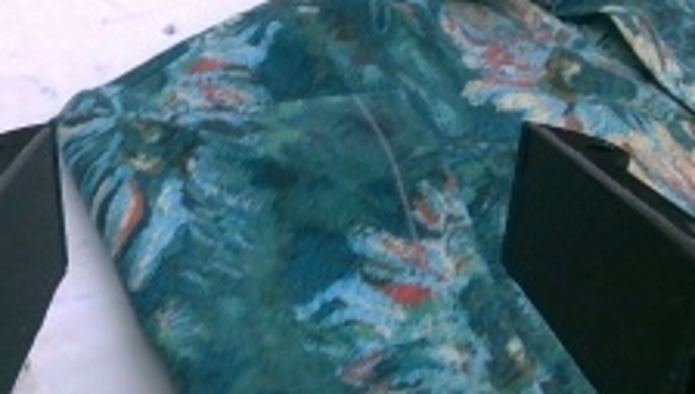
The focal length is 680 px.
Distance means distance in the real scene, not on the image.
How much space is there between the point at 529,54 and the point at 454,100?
1.68 inches

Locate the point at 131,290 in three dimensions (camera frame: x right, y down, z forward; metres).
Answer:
(-0.058, 0.025, 0.175)

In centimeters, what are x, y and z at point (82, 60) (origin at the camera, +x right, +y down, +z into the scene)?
(-10.2, -5.3, 24.6)

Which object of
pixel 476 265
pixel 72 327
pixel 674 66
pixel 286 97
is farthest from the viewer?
pixel 674 66

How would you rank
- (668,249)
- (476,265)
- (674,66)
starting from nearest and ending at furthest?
(668,249), (476,265), (674,66)

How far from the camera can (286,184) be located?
208 millimetres

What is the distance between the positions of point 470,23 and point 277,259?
0.489ft

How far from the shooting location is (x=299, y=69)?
0.806ft

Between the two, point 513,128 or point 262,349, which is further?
point 513,128

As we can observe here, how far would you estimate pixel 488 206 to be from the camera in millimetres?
215

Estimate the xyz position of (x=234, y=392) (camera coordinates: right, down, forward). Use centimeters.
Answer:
(-2.8, 4.7, 16.3)

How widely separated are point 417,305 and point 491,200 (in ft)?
0.147

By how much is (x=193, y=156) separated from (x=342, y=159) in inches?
1.87

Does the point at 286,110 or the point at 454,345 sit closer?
the point at 454,345

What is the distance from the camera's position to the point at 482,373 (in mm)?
184

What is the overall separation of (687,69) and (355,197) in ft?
0.535

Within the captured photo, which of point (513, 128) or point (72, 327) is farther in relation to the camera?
point (513, 128)

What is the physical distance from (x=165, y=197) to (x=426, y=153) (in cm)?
8.6

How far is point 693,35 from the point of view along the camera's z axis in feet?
1.011

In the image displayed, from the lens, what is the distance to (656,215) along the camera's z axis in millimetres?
85

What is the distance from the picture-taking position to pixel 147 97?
0.740 feet

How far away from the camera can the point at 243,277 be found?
0.184 m

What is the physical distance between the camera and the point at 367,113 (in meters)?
0.237
